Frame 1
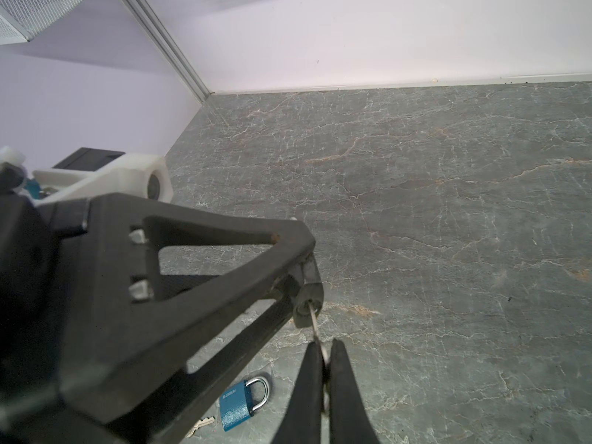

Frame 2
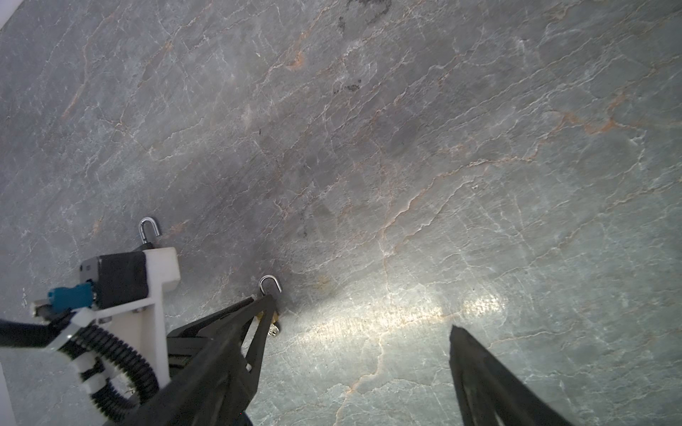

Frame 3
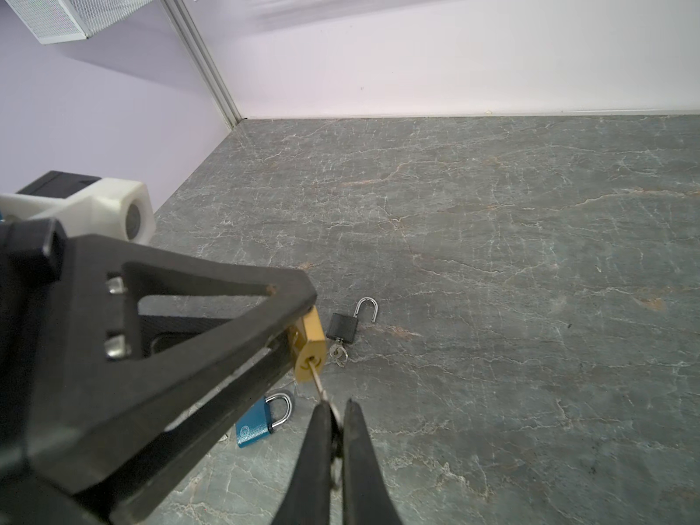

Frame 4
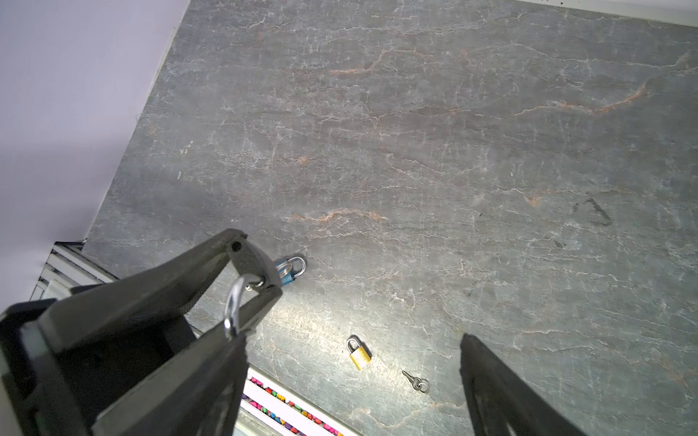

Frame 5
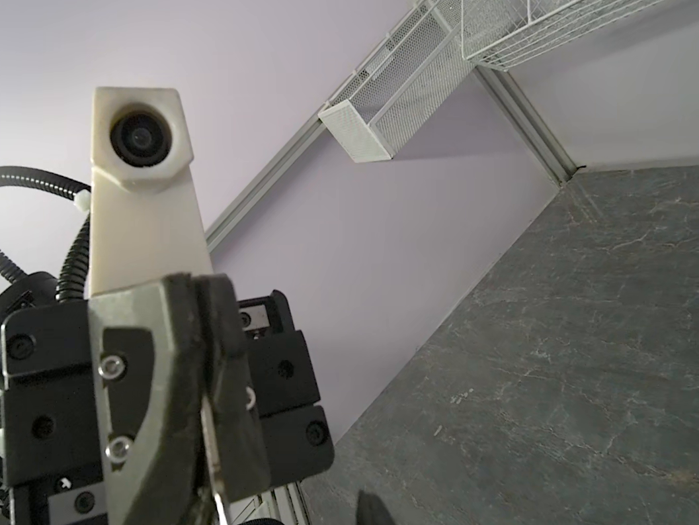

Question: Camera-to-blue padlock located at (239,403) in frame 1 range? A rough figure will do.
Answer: It's about 0.31 metres away.

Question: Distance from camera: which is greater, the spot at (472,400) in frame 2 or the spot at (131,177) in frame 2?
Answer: I'd go with the spot at (131,177) in frame 2.

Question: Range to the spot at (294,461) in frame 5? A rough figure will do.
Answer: Roughly 0.14 metres from the viewpoint.

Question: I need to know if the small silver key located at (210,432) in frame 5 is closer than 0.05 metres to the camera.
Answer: No

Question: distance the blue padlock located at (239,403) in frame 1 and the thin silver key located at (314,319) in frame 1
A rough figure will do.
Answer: approx 0.26 metres

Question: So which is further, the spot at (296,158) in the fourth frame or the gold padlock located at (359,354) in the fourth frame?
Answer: The spot at (296,158) in the fourth frame is further.

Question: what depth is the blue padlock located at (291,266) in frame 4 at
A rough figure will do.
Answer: It's 0.42 metres away.

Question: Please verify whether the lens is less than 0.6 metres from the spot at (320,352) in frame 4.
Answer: Yes

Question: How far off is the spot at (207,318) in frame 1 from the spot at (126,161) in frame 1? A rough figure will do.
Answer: It comes to 0.12 metres.

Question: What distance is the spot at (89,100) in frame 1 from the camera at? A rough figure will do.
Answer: Roughly 0.58 metres from the viewpoint.

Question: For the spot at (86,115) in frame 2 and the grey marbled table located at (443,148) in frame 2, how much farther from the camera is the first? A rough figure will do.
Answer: It's 0.14 metres deeper.

